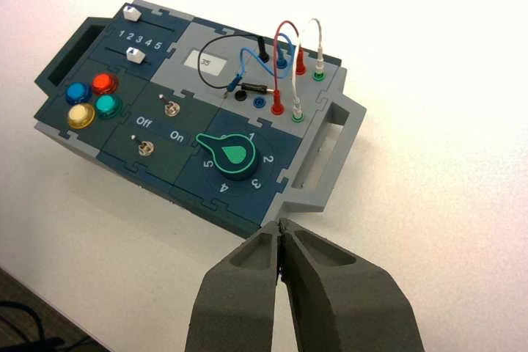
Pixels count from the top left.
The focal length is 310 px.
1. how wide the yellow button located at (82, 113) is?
The real width of the yellow button located at (82, 113) is roughly 3 cm.
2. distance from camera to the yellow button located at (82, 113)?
Seen from the camera, the yellow button located at (82, 113) lies at a depth of 36 cm.
